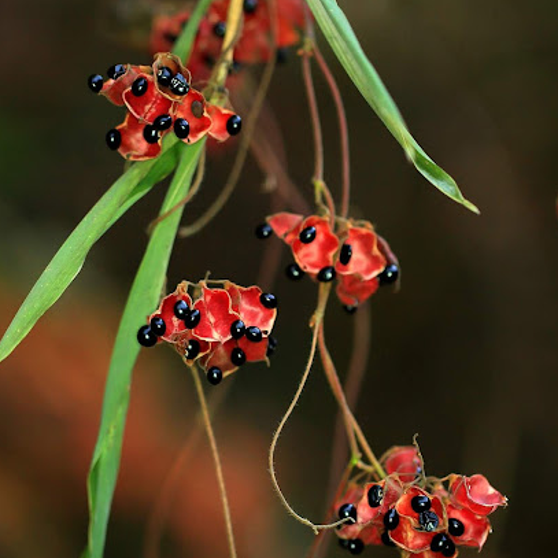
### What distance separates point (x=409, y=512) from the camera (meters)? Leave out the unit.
0.367

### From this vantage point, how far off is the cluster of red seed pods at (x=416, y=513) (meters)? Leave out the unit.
0.366

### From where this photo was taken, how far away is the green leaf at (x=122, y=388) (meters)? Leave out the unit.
0.390

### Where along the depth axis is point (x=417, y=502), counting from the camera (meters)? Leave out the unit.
0.366

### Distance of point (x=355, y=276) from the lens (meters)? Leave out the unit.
0.390

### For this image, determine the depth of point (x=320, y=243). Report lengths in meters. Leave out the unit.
0.383

